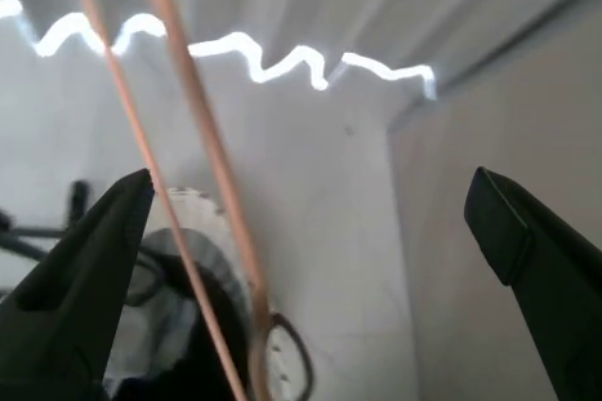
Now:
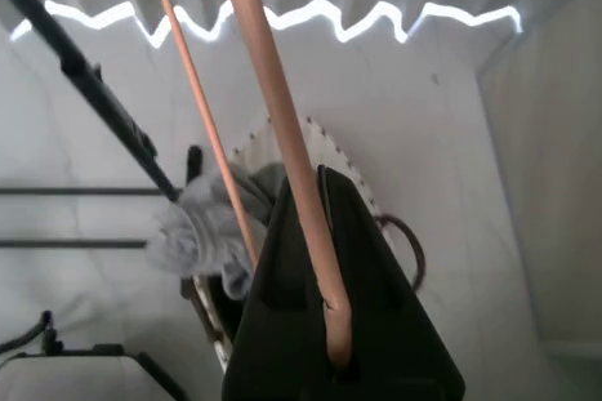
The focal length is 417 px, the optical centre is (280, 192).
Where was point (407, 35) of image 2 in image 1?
[327, 84]
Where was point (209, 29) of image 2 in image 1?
[110, 43]
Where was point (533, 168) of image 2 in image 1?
[430, 235]
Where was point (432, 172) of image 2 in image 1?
[336, 228]
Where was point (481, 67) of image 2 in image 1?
[392, 124]
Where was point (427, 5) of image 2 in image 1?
[347, 55]
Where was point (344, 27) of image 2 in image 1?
[263, 67]
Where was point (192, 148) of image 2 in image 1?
[78, 183]
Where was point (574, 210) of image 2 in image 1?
[463, 286]
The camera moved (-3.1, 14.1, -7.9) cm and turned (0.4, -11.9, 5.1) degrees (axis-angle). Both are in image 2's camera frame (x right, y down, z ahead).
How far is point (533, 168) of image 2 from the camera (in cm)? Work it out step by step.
In image 1: (430, 235)
Lens distortion: small
With the camera's turn undone = (430, 235) rotated by (-0.4, 11.9, -5.1) degrees = (541, 224)
Shift in y = 224 - 168 = 56 px
Pixels from centre = 224 - 192 = 32 px
Depth = (focal length · move down - pixels from centre · move ahead) / shift = (417 · 14.1 - 32 · (-7.9)) / 56 = (5879.7 - (-252.8)) / 56 = 6132.5 / 56 = 109.5 cm
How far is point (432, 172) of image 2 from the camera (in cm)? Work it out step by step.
In image 1: (336, 228)
Lens distortion: small
With the camera's turn undone = (336, 228) rotated by (-0.4, 11.9, -5.1) degrees = (431, 224)
Shift in y = 224 - 172 = 52 px
Pixels from centre = 224 - 192 = 32 px
Depth = (focal length · move down - pixels from centre · move ahead) / shift = (417 · 14.1 - 32 · (-7.9)) / 52 = (5879.7 - (-252.8)) / 52 = 6132.5 / 52 = 117.9 cm
